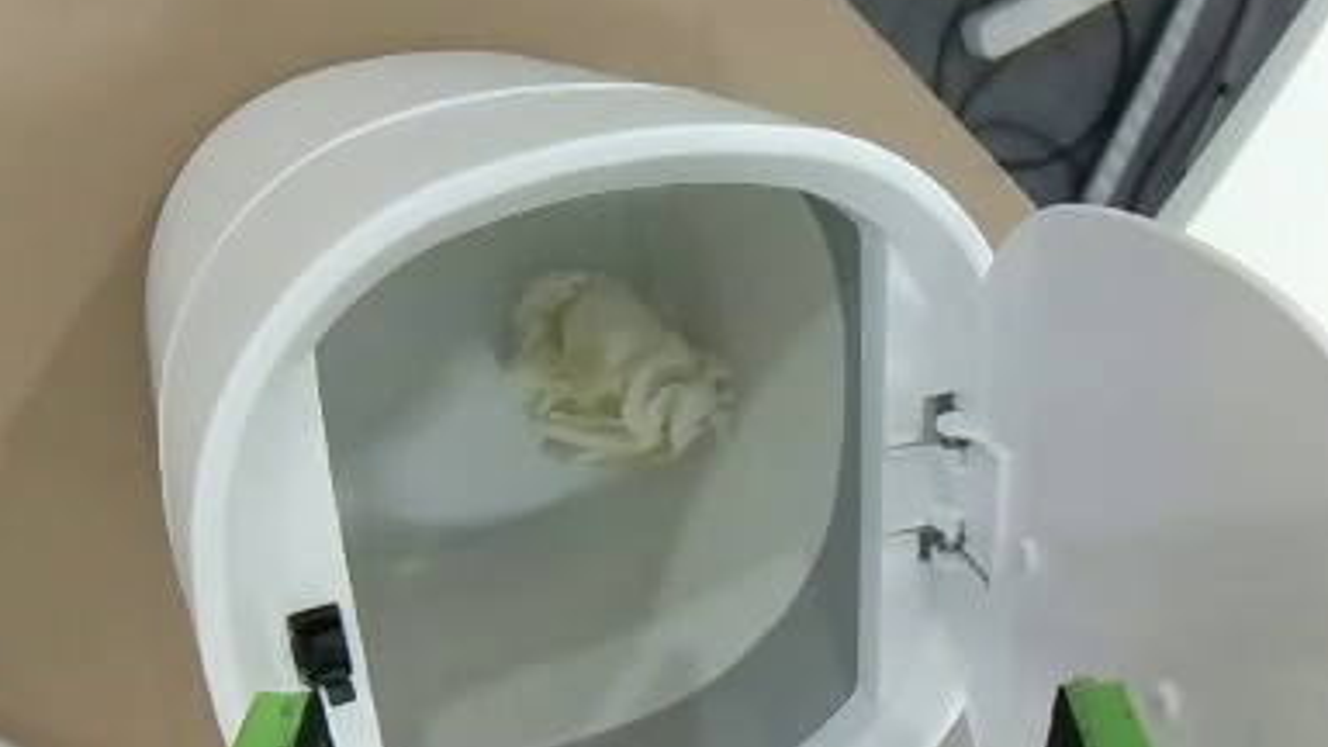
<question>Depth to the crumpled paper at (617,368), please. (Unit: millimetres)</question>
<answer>Approximately 286 millimetres</answer>
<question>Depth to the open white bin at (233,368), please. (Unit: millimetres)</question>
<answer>Approximately 147 millimetres</answer>
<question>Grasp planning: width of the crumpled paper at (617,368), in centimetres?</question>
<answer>Approximately 5.2 centimetres</answer>
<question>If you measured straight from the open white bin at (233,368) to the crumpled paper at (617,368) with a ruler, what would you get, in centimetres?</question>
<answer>Approximately 14.3 centimetres</answer>
